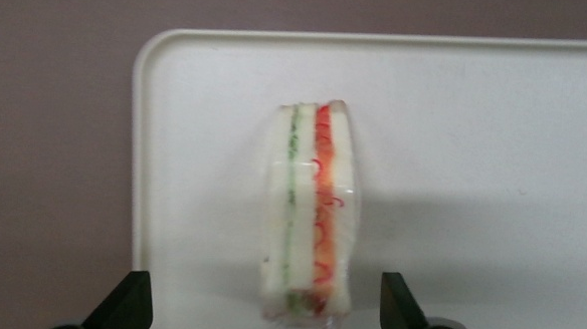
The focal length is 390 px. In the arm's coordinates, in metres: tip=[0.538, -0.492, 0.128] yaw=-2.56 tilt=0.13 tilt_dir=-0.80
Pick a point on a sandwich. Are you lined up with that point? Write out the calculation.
Sandwich: at (310, 207)
Spot straight below the gripper: (276, 250)
Error right in the image ≈ 0.019 m
Error up in the image ≈ 0.021 m
Image right, in the arm's axes = (cos(yaw), sin(yaw)) = (cos(-2.56), sin(-2.56)) = (-0.836, -0.549)
Image up, in the arm's axes = (-sin(yaw), cos(yaw)) = (0.549, -0.836)
Move = error right * image right + error up * image up = 0.019 * (-0.836, -0.549) + 0.021 * (0.549, -0.836) = (-0.004, -0.028) m
Goal = tip + move = (0.538, -0.492) + (-0.004, -0.028) = (0.534, -0.520) m
Length of the move = sqrt((-0.004)^2 + (-0.028)^2) = 0.028 m
Lined up (within 0.02 m)? 0.028 >= 0.02, so no
